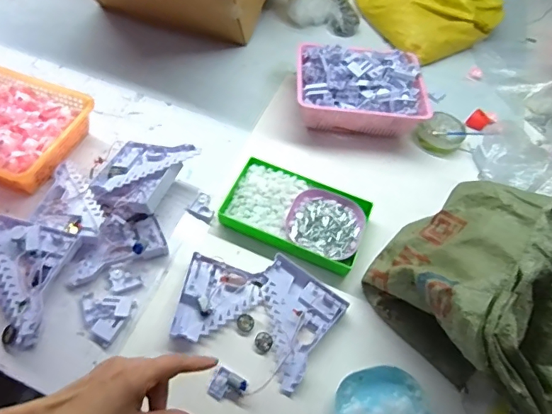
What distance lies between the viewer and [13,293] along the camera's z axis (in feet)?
2.155

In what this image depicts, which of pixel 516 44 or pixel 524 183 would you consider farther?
pixel 516 44

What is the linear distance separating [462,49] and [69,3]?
1.056 m

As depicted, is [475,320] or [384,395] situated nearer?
[475,320]

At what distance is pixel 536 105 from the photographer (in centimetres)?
104.4

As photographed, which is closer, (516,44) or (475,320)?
(475,320)

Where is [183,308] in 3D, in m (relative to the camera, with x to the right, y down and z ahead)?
(-0.143, 0.151, 0.701)

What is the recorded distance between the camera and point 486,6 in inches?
47.20

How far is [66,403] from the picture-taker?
0.366 m

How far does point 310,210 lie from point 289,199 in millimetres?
41

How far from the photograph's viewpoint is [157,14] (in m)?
1.092

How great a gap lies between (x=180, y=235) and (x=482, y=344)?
0.490m

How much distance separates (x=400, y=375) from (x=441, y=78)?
738mm

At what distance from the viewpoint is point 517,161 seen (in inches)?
29.95

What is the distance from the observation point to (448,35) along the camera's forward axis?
1.116m

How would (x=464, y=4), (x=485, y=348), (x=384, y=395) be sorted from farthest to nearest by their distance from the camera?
(x=464, y=4), (x=384, y=395), (x=485, y=348)

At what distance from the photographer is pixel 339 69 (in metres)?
0.947

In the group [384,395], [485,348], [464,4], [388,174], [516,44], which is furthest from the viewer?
[516,44]

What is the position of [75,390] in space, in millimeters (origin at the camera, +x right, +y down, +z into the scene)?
(-162, 146, 372)

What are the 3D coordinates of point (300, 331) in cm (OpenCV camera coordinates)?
(3.4, 18.5, 71.2)

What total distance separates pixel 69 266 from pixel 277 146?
1.529ft

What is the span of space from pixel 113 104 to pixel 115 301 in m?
0.454

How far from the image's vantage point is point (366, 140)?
99.4cm
